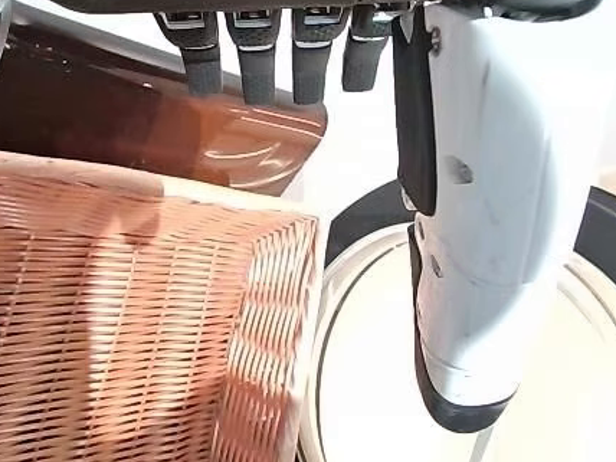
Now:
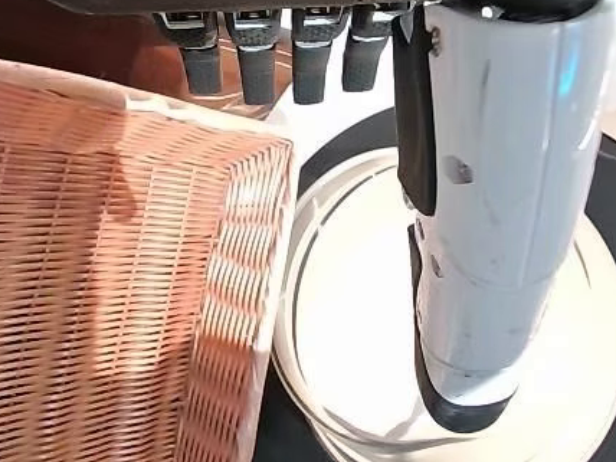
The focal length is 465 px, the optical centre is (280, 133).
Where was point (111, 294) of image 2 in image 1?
[129, 384]
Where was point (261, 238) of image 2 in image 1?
[285, 320]
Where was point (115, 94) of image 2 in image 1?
[142, 182]
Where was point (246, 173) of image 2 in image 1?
[270, 248]
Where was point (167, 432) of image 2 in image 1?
out of view
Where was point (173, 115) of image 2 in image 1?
[198, 199]
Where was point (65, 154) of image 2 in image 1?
[88, 238]
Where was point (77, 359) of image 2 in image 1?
[93, 456]
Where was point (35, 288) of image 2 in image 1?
[52, 381]
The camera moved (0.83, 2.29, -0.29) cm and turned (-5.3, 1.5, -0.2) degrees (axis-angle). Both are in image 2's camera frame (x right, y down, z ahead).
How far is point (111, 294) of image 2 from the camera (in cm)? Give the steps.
Match in image 1: (129, 384)
Lens distortion: small
With the camera's turn undone = (129, 384) rotated by (5.3, -1.5, 0.2) degrees = (122, 332)
Disparity in y = 332 − 294 = 38 px
Pixels from centre = 332 − 133 = 199 px
Depth = (focal length × move down − pixels from centre × move ahead) / disparity = (465 × 2.29 − 199 × (-0.29)) / 38 = (1064.85 − (-57.71)) / 38 = 1122.56 / 38 = 29.5 cm
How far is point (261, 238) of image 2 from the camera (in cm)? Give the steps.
Match in image 1: (285, 320)
Lens distortion: small
With the camera's turn undone = (285, 320) rotated by (5.3, -1.5, 0.2) degrees = (272, 272)
Disparity in y = 272 − 238 = 34 px
Pixels from centre = 272 − 133 = 139 px
Depth = (focal length × move down − pixels from centre × move ahead) / disparity = (465 × 2.29 − 139 × (-0.29)) / 34 = (1064.85 − (-40.31)) / 34 = 1105.16 / 34 = 32.5 cm
